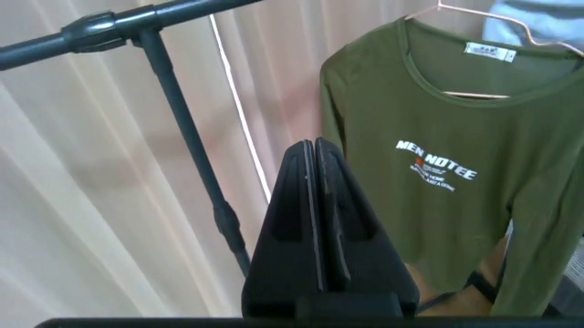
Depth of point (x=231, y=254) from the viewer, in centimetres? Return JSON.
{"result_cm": 91.7}
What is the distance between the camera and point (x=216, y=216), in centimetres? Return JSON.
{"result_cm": 50.2}
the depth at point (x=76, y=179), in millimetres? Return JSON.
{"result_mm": 654}
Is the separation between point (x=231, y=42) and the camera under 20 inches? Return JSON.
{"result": false}
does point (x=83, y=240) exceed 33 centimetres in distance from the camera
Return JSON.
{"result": true}
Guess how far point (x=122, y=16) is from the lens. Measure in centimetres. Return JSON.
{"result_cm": 32.5}
